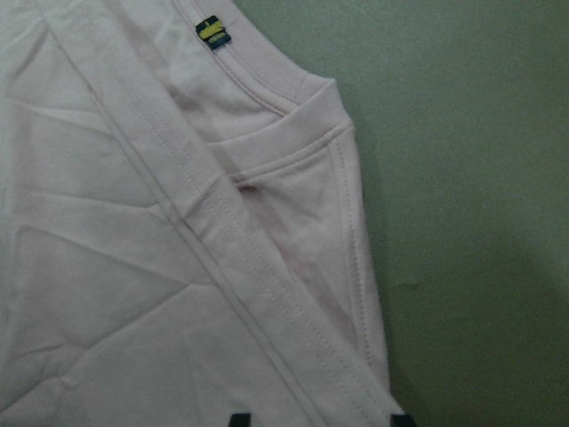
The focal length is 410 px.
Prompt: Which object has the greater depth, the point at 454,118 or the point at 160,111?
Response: the point at 160,111

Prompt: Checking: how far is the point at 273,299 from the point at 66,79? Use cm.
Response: 15.5 centimetres

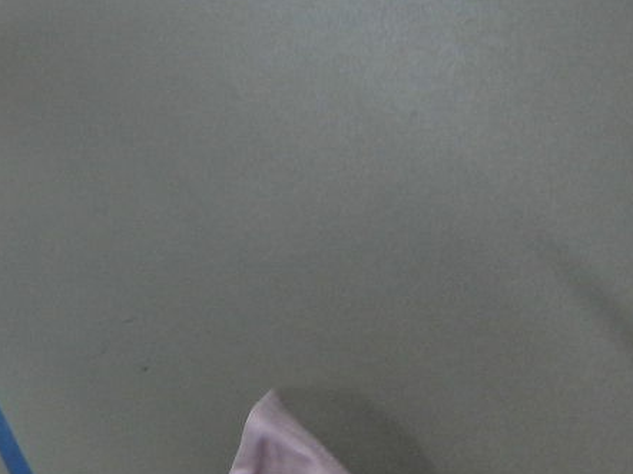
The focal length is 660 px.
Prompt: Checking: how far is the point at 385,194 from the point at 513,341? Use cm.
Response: 7.2 centimetres

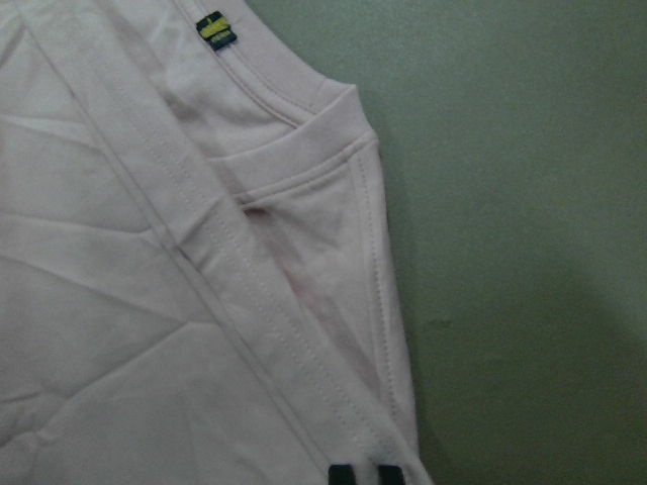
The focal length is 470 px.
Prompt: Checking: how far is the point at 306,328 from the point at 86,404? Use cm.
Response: 9.2 centimetres

